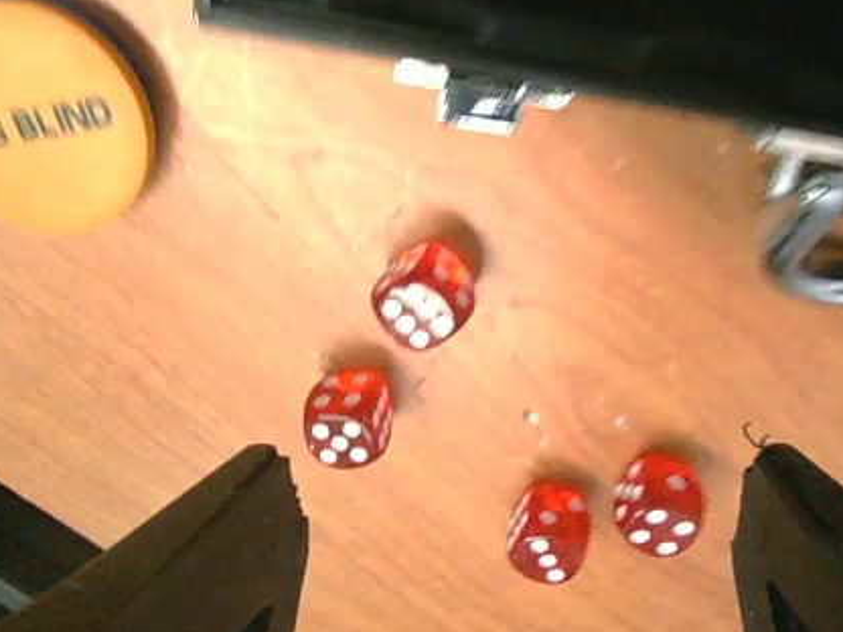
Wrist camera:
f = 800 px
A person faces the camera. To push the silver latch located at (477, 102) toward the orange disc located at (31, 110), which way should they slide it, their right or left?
Right.
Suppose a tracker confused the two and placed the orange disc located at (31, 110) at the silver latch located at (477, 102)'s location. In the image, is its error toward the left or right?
Right.
